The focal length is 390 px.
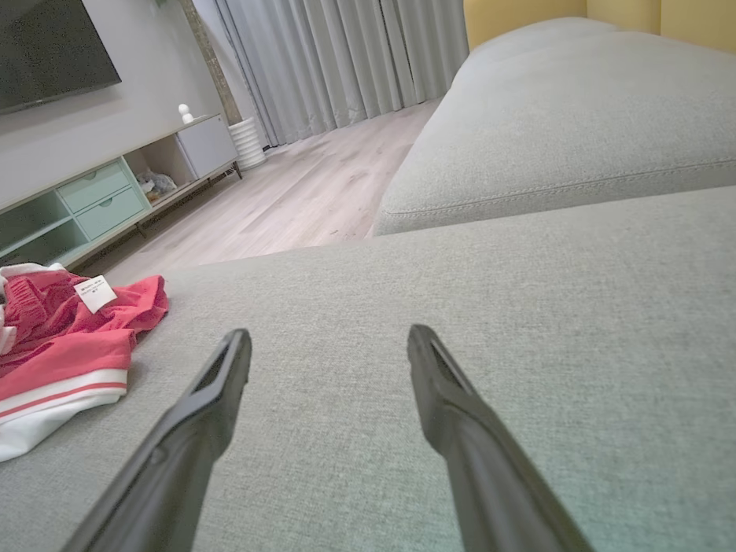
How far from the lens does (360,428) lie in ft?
0.553

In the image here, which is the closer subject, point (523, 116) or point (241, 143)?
point (523, 116)

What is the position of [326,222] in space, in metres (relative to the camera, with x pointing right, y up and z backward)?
(-0.169, 0.212, -1.583)

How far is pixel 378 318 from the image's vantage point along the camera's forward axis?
0.782 ft

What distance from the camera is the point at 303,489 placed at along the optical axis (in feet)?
0.494

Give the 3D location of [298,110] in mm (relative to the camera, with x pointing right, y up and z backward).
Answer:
(-652, 1530, -3683)

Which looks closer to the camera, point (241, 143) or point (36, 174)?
point (36, 174)

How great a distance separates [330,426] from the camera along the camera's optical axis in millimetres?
174

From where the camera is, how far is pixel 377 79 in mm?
3408

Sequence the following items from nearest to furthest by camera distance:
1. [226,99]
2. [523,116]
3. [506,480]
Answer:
[506,480] → [523,116] → [226,99]

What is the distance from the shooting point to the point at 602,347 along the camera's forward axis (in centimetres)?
17.4

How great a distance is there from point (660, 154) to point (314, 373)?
17.21 inches

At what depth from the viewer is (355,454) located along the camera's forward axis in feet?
0.518

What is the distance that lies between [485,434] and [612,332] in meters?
0.136

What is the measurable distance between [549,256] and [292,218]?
63.15 inches

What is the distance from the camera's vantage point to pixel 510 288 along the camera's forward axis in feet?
0.756

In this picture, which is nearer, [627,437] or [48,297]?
[627,437]

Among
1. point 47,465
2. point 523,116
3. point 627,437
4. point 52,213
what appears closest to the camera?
point 627,437

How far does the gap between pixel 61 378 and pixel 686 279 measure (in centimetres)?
36.9

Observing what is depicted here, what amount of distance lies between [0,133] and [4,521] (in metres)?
2.476

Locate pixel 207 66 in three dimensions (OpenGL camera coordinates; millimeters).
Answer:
(-1223, 1602, -2965)

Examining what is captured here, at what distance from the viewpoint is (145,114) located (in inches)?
103.64

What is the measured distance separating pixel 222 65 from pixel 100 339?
3837 mm
